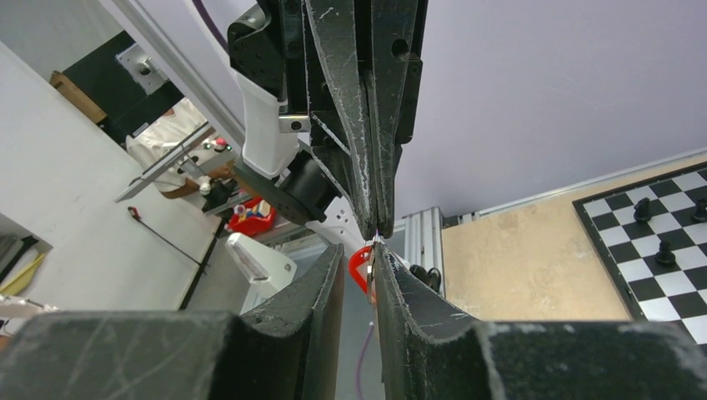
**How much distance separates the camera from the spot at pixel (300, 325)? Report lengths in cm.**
Estimated at 6.7cm.

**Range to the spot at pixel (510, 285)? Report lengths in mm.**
Maybe 675mm.

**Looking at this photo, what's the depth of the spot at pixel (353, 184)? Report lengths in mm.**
About 173mm from the camera.

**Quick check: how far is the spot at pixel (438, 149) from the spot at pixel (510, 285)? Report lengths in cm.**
roughly 32.5cm

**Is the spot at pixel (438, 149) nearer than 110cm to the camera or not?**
Yes

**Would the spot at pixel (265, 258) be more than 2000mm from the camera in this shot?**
No

